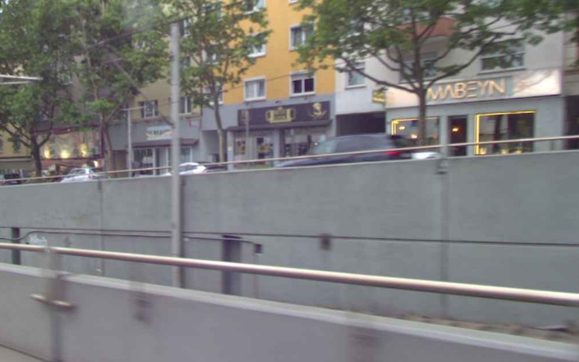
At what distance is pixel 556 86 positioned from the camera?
27.4 metres

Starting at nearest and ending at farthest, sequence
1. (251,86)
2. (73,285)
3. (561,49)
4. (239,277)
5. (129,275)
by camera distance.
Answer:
(239,277), (129,275), (73,285), (561,49), (251,86)

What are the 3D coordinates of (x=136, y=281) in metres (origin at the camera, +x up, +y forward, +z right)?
(-2.75, 15.74, -4.33)

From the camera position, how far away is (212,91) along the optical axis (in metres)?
33.2

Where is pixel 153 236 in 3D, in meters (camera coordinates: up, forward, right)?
(-1.46, 15.18, -3.66)

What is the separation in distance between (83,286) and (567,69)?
2225cm

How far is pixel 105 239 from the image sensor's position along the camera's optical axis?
1647 centimetres

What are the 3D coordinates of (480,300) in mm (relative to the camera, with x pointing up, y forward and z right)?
(-2048, 10835, 3261)

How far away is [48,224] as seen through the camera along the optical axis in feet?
59.0

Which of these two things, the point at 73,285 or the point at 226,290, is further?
the point at 73,285

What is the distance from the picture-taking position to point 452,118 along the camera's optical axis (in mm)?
30519

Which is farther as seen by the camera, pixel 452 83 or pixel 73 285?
pixel 452 83

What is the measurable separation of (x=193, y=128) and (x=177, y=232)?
26190mm

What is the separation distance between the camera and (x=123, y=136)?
4563 cm

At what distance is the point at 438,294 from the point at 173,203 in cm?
666

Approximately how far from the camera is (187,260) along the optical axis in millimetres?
14547

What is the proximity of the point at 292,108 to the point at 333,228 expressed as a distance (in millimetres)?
23714

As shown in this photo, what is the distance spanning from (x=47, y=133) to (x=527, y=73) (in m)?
41.5

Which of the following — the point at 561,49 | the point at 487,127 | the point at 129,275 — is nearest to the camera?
the point at 129,275

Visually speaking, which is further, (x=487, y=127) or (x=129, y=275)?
(x=487, y=127)

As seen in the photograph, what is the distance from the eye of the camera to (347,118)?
3523 cm

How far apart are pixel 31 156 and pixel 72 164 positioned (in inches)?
188

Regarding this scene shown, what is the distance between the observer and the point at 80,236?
17.1 m
